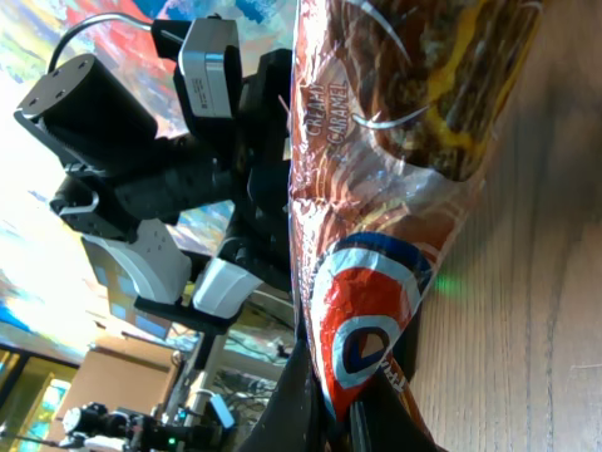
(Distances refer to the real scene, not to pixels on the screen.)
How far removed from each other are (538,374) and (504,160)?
15.7 centimetres

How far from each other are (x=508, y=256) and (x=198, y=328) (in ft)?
1.260

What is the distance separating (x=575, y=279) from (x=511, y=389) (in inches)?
2.68

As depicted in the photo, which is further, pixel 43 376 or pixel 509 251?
pixel 43 376

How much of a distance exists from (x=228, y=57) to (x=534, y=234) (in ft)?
0.676

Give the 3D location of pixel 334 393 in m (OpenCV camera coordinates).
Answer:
(0.006, 0.028, 0.069)

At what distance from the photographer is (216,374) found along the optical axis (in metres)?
1.509

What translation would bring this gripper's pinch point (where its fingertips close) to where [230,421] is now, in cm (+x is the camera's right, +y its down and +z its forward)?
(-23.1, 59.3, 122.6)

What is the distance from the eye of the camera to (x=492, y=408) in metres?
0.221

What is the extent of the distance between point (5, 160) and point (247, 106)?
1635 millimetres

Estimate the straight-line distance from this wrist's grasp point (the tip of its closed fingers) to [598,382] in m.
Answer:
0.150

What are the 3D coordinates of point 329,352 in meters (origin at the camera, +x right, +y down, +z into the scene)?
(0.005, 0.021, 0.068)

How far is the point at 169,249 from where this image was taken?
0.452m

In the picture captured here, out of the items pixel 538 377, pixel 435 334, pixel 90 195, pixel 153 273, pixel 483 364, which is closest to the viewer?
pixel 538 377

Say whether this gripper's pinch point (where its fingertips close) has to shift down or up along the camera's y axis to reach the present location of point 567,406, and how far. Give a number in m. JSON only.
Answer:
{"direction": "down", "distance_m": 0.049}

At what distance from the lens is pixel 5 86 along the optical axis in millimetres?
1173

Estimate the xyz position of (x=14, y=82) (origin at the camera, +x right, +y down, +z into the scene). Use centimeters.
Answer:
(-78.6, -39.5, 115.0)

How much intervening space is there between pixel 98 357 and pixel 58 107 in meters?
4.072

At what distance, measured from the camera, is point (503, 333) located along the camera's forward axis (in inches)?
9.20

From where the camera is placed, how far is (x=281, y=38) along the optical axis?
2.829 ft

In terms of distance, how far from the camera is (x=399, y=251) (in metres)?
0.066

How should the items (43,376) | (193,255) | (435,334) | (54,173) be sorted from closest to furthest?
(435,334) < (193,255) < (54,173) < (43,376)

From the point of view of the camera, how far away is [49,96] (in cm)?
25.8

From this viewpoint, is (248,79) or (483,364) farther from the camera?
(248,79)

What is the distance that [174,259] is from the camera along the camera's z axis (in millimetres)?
466

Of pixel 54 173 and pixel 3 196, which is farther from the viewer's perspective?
pixel 3 196

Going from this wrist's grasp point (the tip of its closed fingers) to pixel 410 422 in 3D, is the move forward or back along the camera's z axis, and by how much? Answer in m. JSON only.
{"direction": "back", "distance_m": 0.035}
